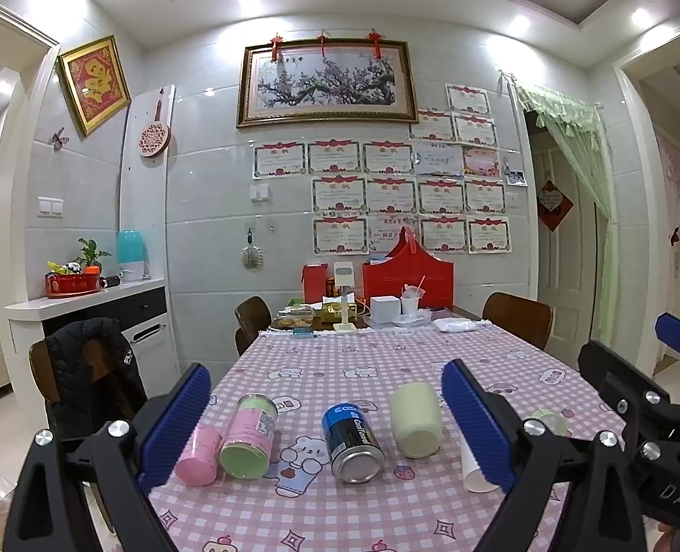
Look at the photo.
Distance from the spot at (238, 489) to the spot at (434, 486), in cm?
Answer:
24.1cm
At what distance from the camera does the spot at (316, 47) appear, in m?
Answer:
1.359m
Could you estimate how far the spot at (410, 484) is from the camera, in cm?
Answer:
30.1cm
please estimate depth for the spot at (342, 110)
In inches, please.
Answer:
55.3in
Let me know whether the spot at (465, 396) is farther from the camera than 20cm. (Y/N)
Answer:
N
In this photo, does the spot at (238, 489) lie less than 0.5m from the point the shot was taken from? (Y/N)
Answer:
Y
